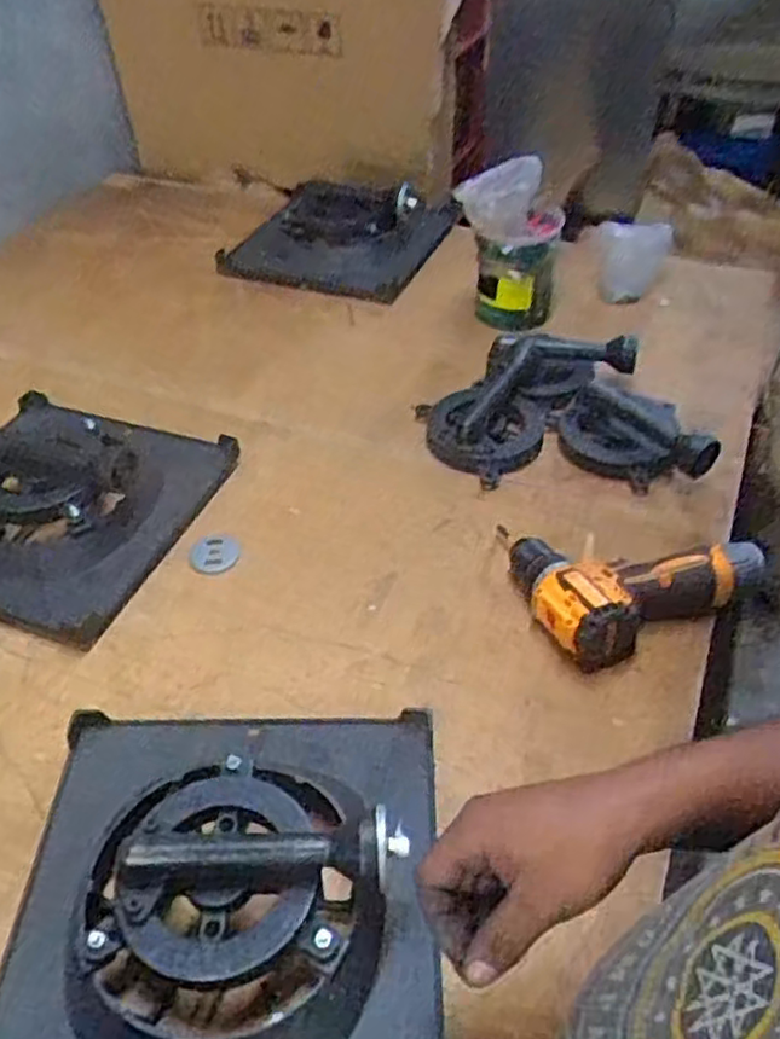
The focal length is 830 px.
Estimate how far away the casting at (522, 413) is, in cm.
105.2
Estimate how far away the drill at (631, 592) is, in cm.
81.2
